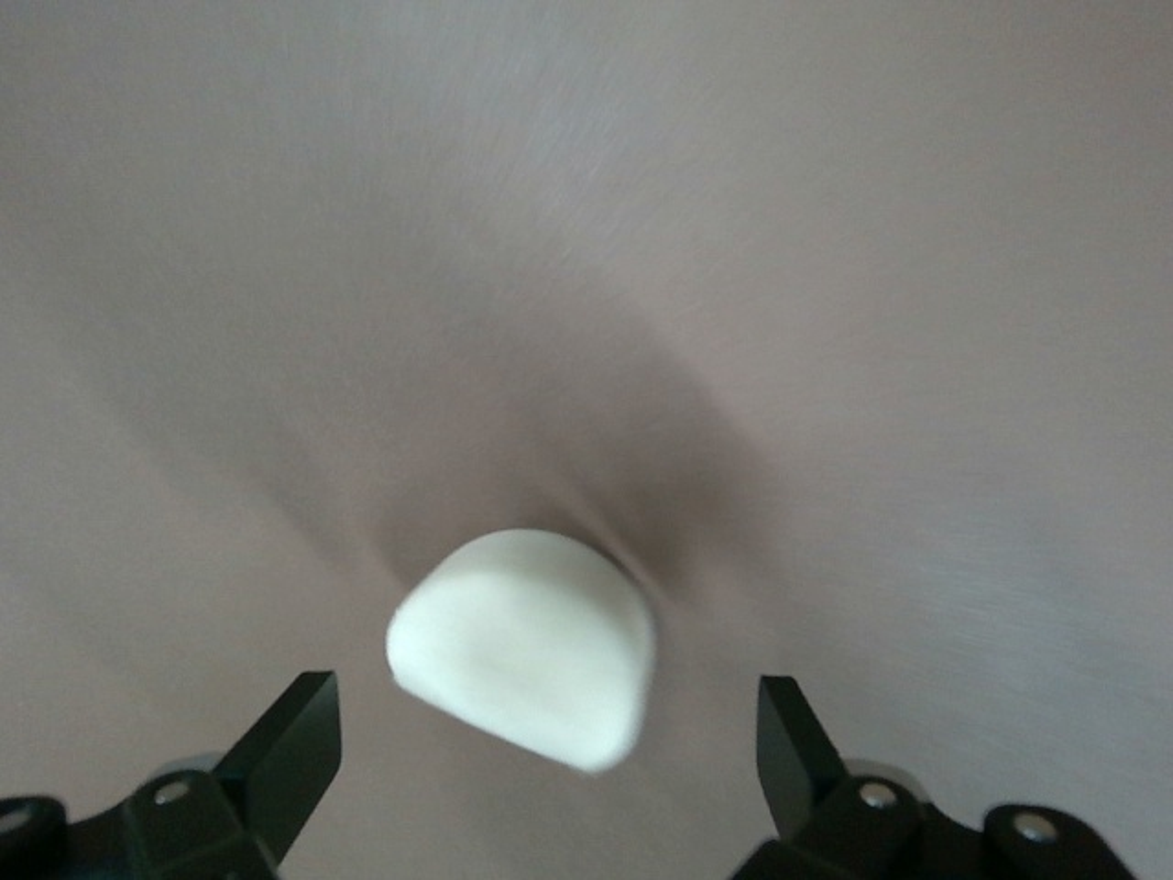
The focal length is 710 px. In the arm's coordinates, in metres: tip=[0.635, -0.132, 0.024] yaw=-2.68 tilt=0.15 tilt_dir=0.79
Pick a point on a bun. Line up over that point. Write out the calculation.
Bun: pixel (526, 646)
Where the gripper would land: (547, 716)
Offset right in the image: about -0.004 m
Offset up in the image: about 0.020 m
Image right, in the arm's axes = (cos(yaw), sin(yaw)) = (cos(-2.68), sin(-2.68)) = (-0.895, -0.445)
Image up, in the arm's axes = (-sin(yaw), cos(yaw)) = (0.445, -0.895)
Move = offset right * image right + offset up * image up = -0.004 * (-0.895, -0.445) + 0.020 * (0.445, -0.895) = (0.012, -0.016) m
New position = tip + move = (0.635, -0.132) + (0.012, -0.016) = (0.647, -0.148) m
Distance to move = sqrt(0.012^2 + (-0.016)^2) = 0.02000 m
Lined up already (within 0.02 m)? 0.02000 >= 0.02, so no
